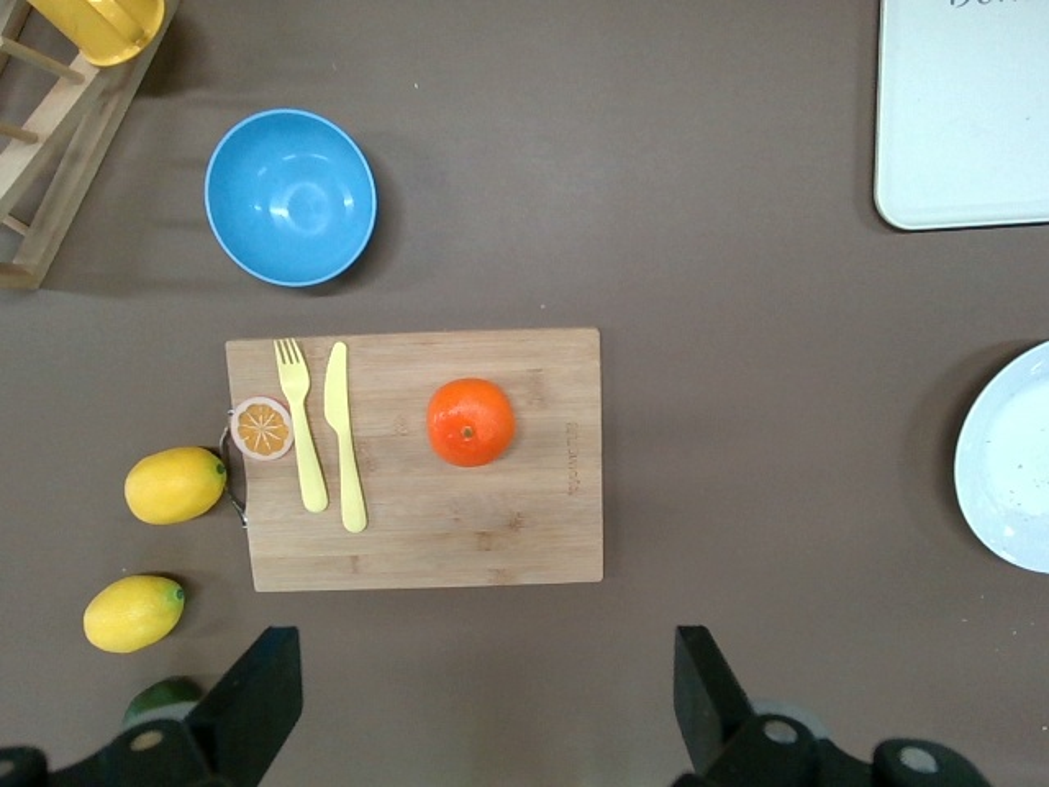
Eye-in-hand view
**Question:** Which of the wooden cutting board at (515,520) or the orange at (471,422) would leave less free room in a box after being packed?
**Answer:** the wooden cutting board

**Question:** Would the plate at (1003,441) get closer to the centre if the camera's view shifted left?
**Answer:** no

